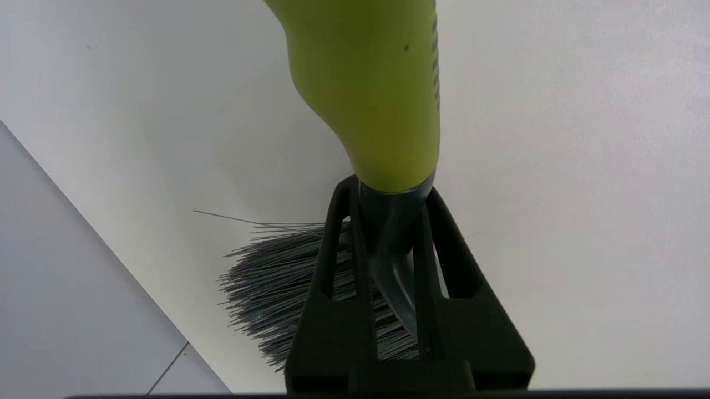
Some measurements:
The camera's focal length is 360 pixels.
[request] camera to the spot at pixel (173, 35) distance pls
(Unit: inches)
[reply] 7 inches.
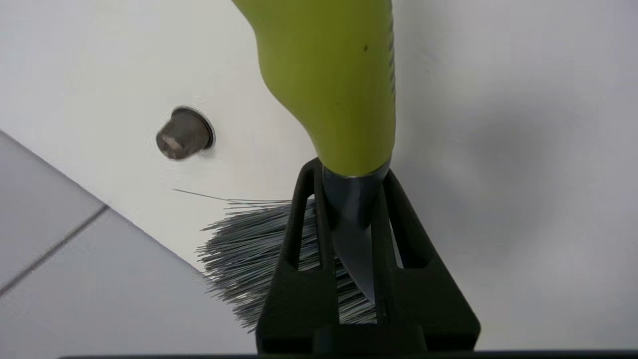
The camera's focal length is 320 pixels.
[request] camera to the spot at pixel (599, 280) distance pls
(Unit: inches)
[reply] 8 inches.
